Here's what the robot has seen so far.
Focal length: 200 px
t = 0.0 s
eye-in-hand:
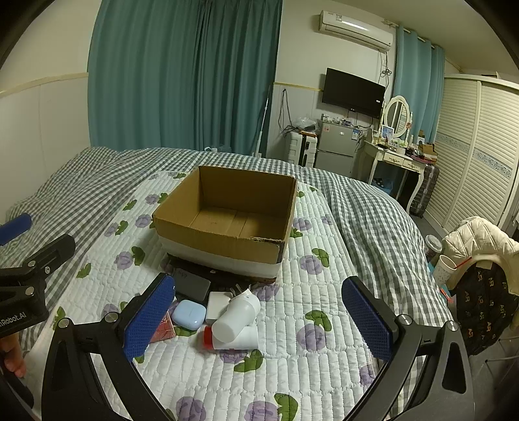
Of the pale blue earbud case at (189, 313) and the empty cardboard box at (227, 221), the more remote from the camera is the empty cardboard box.
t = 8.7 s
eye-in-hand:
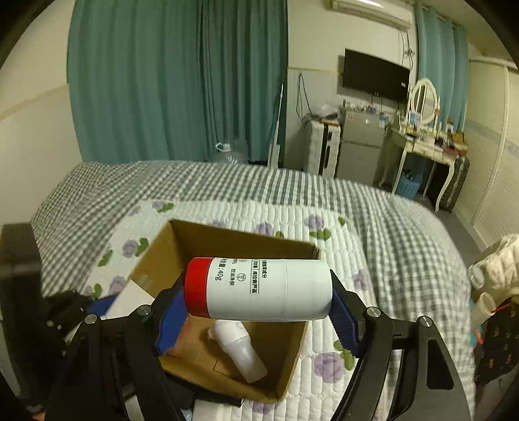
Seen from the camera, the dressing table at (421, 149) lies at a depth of one thousand two hundred ninety-seven millimetres.
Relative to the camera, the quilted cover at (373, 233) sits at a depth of three hundred seventy millimetres.
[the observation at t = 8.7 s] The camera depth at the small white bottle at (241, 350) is two hundred thirteen millimetres.
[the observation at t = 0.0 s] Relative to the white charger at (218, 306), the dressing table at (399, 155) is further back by one thousand three hundred sixty millimetres.
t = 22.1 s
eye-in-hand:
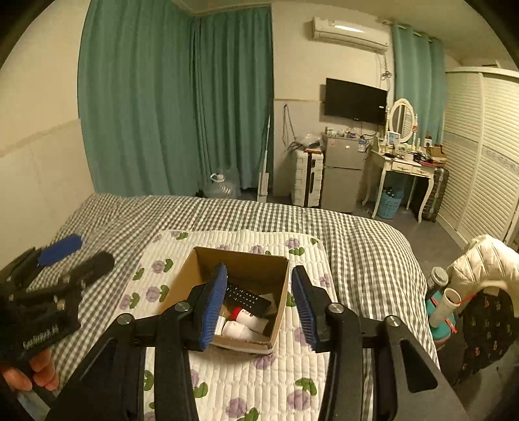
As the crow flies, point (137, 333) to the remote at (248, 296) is three hundred seventy-four millimetres.
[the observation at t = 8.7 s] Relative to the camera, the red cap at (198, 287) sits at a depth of ninety millimetres.
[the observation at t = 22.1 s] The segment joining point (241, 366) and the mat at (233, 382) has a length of forty-one millimetres.
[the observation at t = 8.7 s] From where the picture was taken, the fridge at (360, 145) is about one thousand five hundred sixty millimetres away.
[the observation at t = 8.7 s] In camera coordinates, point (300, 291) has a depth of eighty-nine millimetres.
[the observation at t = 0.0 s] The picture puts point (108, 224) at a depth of three hundred seventy-five millimetres.
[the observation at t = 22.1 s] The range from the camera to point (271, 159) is two thousand two hundred sixty-seven millimetres.
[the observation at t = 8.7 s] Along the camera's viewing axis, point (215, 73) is one thousand seven hundred thirty-one millimetres out.
